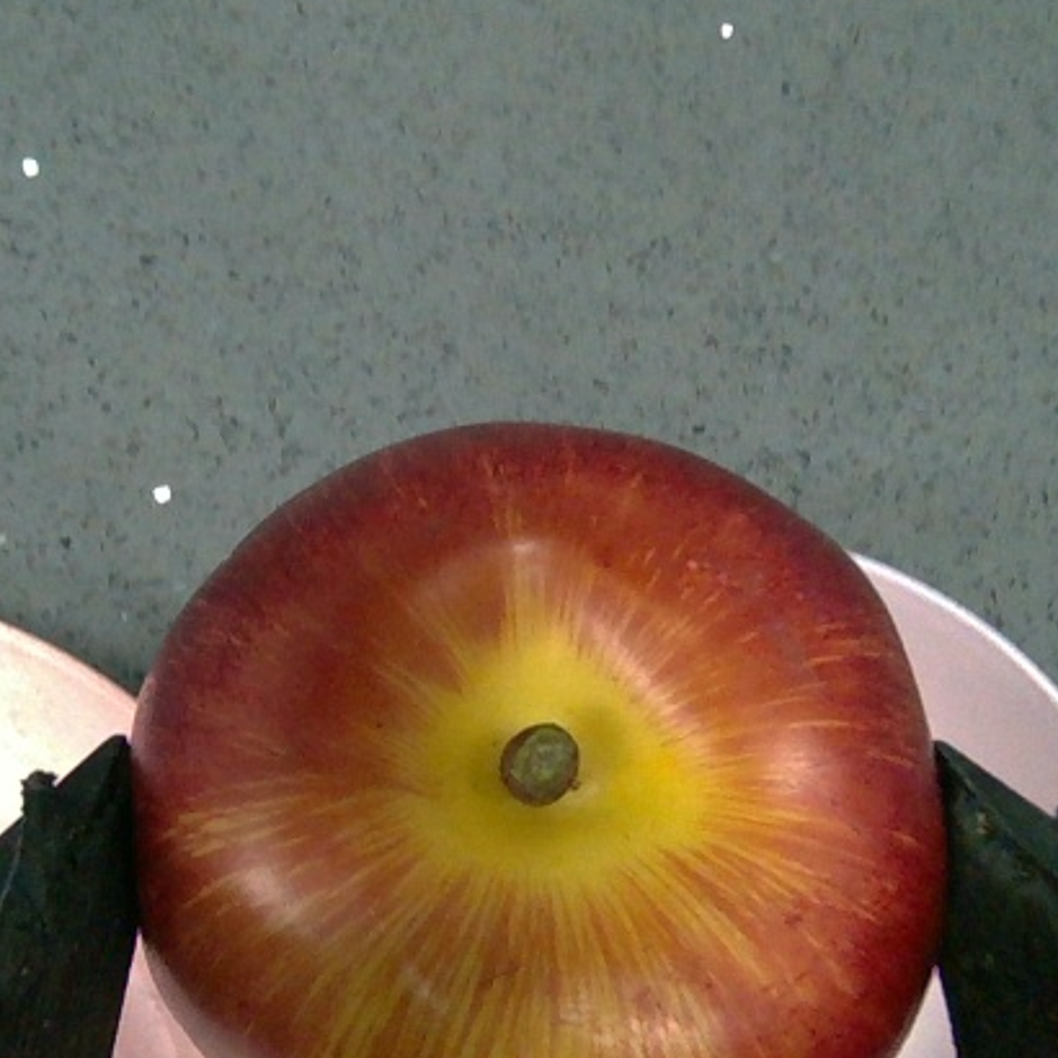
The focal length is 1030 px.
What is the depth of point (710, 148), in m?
0.279
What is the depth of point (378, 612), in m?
0.085
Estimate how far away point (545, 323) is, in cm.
24.8
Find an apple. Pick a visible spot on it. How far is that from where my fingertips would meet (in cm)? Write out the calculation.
Where the fingertips would meet: pixel (529, 785), depth ≈ 10.2 cm
Apple: pixel (584, 581), depth ≈ 8.3 cm
Forward = object depth − fingertip depth = 8.3 − 10.2 = -1.9 cm
Right of the fingertips ≈ 0.3 cm
Down from the fingertips ≈ -2.0 cm
Straight-line distance = √(forward² + right² + down²) = √((-1.9)² + 0.3² + (-2.0)²) = 2.8 cm
